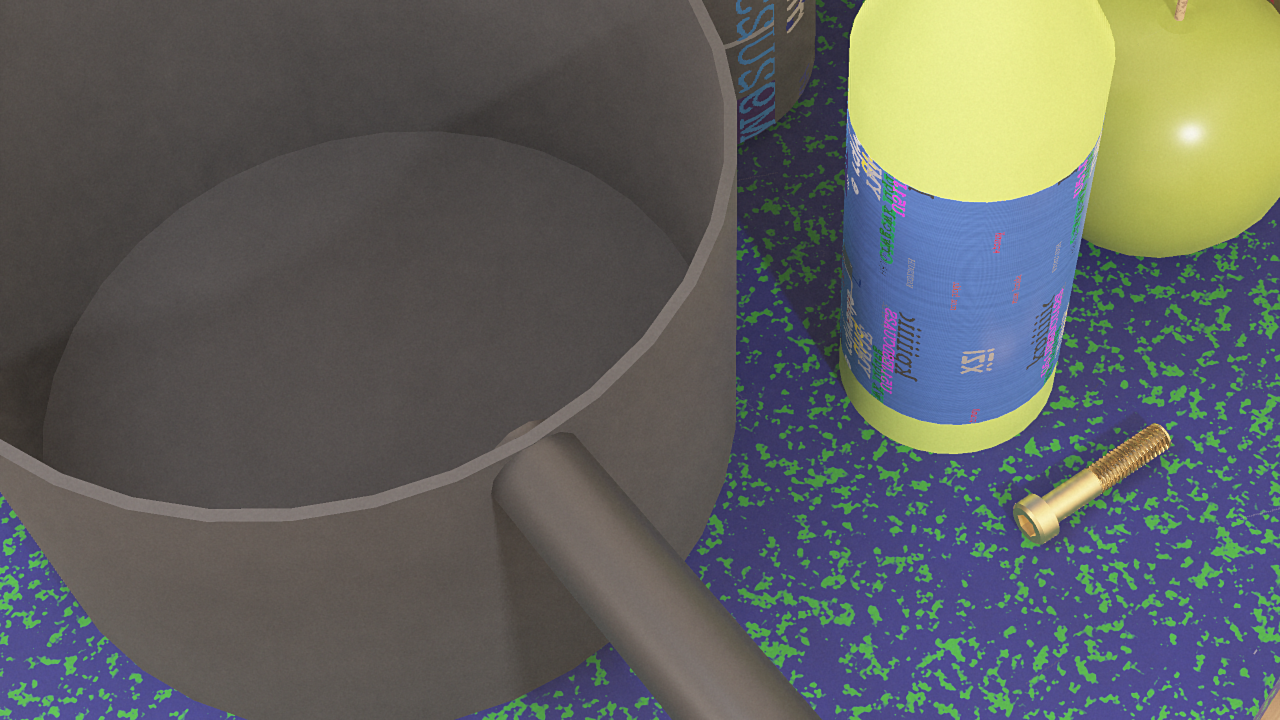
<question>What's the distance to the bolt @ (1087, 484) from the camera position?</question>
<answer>In this image, the depth of the bolt @ (1087, 484) is roughly 21.2 inches.</answer>
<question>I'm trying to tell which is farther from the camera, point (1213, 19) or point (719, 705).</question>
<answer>In terms of distance to the camera, between point (1213, 19) and point (719, 705) the larger belongs to point (1213, 19).</answer>
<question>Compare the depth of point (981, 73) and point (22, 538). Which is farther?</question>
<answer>Comparing how far point (981, 73) and point (22, 538) are from the camera, the farther is point (22, 538).</answer>
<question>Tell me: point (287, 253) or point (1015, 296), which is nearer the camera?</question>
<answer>Out of point (287, 253) and point (1015, 296), closest to the camera is point (1015, 296).</answer>
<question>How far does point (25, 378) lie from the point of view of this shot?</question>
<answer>Measured from the camera, point (25, 378) is 22.2 inches away.</answer>
